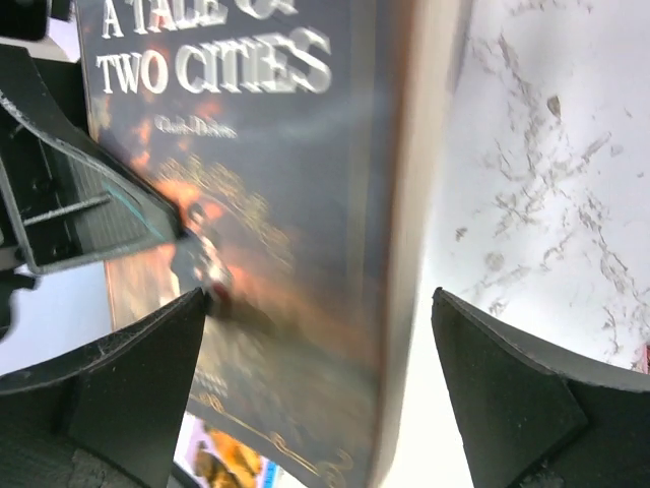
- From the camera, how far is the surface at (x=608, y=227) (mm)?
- 221 millimeters from the camera.
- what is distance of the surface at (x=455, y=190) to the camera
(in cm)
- 29 centimeters or so.
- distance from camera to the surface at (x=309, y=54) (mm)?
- About 108 millimeters from the camera.
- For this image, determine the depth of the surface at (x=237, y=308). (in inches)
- 6 inches, roughly.
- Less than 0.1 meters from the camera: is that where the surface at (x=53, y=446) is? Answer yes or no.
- yes
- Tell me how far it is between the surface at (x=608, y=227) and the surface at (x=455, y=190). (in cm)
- About 10 centimeters, straight-line.
